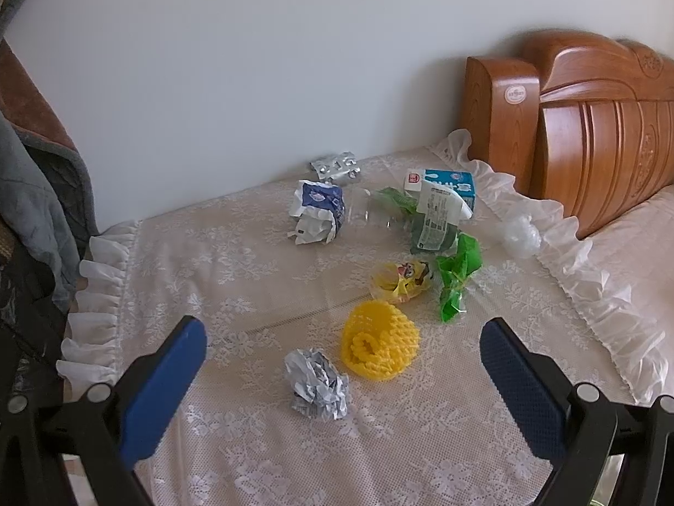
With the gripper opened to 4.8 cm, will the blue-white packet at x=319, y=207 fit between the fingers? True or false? false
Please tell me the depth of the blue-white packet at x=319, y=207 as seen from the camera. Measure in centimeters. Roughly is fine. about 44 cm
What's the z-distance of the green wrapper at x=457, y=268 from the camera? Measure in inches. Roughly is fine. about 14 in
